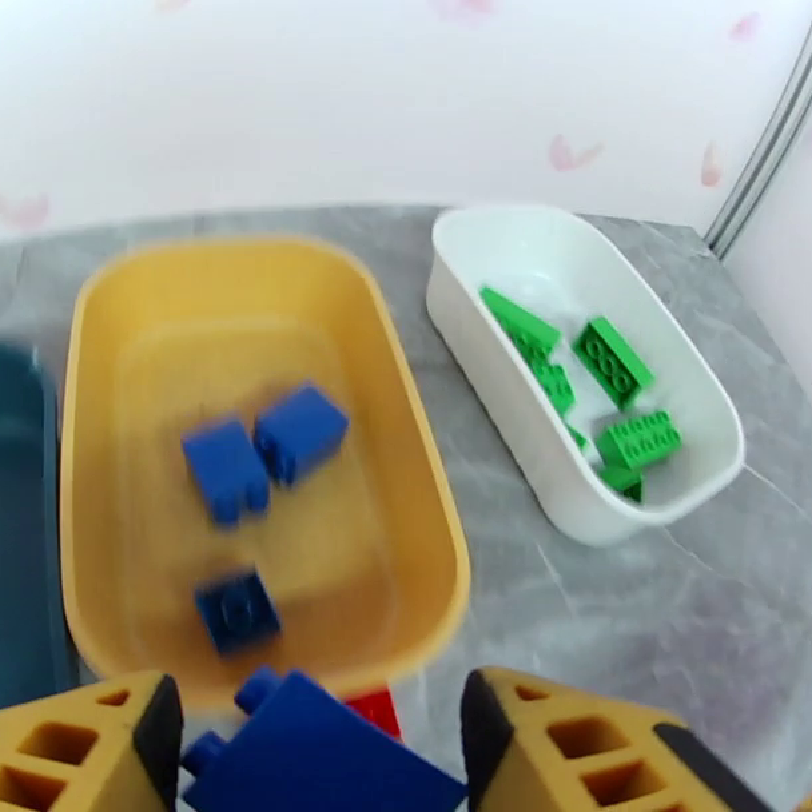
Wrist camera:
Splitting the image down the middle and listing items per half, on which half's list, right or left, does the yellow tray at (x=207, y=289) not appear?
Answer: right
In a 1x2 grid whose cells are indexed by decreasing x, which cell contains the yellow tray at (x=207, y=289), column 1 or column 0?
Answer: column 1
